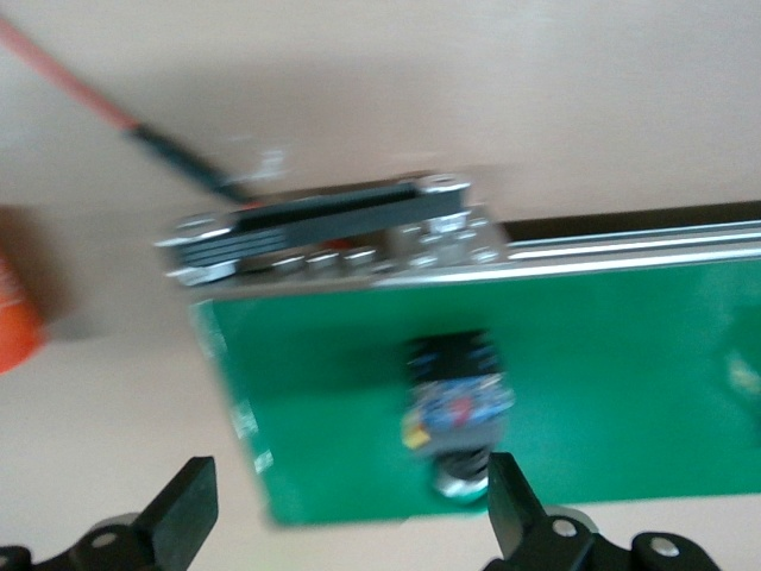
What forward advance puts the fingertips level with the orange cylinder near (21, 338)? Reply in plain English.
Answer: Approx. 8.2 cm.
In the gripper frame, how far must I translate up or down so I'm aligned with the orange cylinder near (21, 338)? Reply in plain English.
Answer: I'd say 3.0 cm up.
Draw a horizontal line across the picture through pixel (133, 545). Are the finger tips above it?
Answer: Yes.
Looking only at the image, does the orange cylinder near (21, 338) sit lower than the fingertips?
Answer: No.
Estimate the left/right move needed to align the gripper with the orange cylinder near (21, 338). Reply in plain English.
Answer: 18.3 cm left, more or less.
